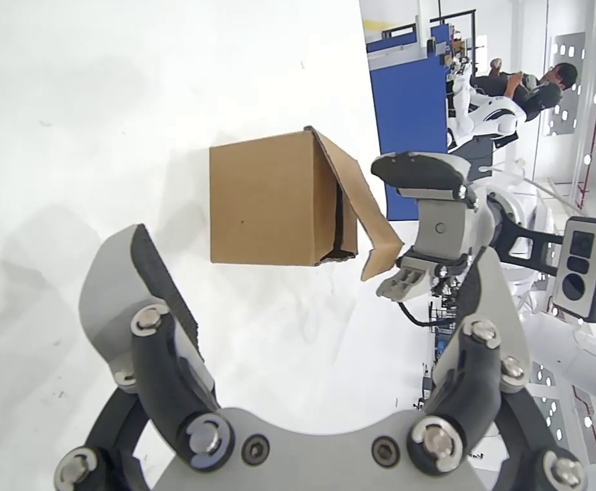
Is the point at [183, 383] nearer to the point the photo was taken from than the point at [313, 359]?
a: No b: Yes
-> b
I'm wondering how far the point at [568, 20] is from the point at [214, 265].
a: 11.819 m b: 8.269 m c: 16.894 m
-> b
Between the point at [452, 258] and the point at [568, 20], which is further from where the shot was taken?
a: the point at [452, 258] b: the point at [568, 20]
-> b
